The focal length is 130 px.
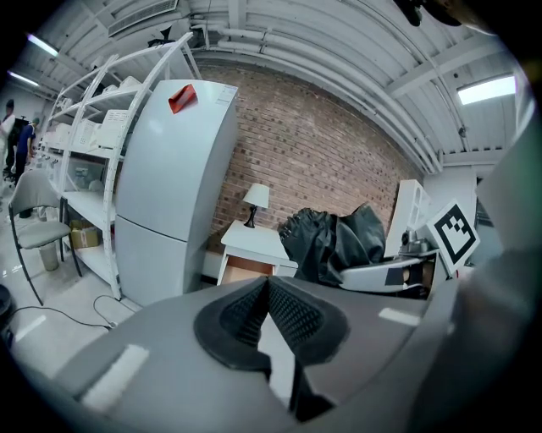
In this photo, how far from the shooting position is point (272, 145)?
45.17 inches

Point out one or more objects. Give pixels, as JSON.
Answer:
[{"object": "umbrella", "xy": [330, 241]}]

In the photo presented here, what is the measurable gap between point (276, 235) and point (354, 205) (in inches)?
41.18

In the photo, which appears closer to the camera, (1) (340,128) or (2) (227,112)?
(2) (227,112)

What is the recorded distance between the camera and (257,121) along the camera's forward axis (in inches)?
42.97

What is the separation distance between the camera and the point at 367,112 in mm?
1200

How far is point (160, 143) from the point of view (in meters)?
0.466

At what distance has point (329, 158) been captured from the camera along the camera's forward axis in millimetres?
1250

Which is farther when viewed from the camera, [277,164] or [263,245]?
[277,164]

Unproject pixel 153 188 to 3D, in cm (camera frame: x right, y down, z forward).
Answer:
(-56.8, -12.9, 49.7)

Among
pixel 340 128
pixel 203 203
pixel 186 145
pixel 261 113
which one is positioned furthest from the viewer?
pixel 340 128

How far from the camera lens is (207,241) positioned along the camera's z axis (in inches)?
43.22

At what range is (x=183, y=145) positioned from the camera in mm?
493

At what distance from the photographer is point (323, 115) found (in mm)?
1176

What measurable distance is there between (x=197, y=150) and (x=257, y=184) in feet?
1.769

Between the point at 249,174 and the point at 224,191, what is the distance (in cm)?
27.7

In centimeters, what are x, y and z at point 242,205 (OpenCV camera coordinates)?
(-24.9, -8.6, 118.0)

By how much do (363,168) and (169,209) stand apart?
6.315 feet
